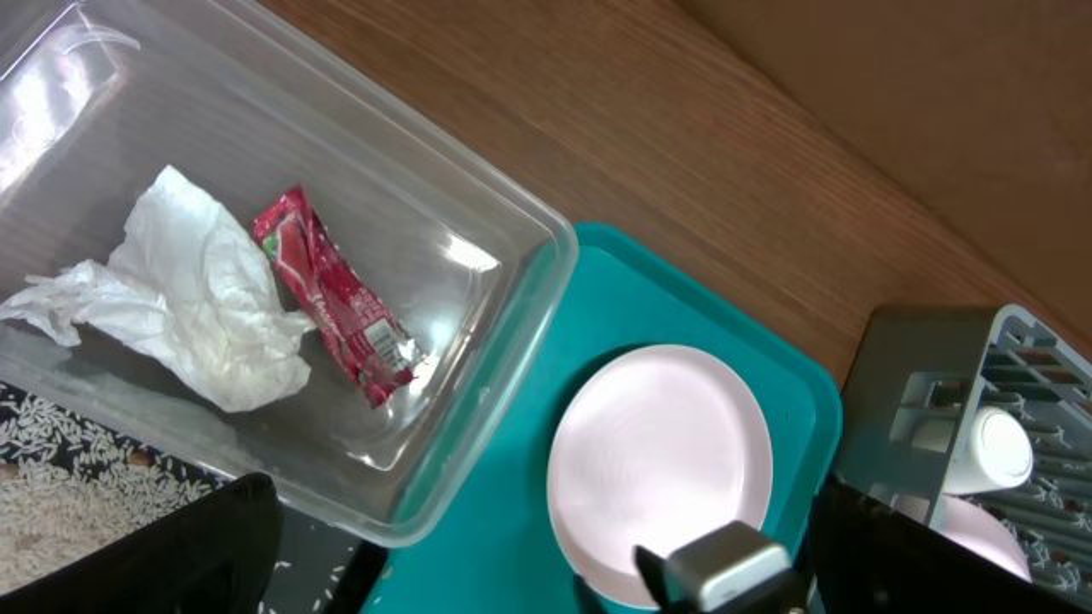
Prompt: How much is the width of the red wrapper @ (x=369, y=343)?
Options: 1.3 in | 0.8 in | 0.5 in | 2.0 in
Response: 1.3 in

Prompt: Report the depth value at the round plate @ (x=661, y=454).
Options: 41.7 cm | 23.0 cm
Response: 41.7 cm

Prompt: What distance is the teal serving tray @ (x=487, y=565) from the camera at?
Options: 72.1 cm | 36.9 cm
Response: 36.9 cm

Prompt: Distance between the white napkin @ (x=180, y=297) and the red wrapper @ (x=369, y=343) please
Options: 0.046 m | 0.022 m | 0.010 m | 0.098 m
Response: 0.098 m

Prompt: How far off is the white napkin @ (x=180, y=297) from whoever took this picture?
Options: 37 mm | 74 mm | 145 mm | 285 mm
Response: 285 mm

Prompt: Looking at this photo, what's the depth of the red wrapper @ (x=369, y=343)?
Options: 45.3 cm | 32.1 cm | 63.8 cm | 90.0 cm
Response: 32.1 cm

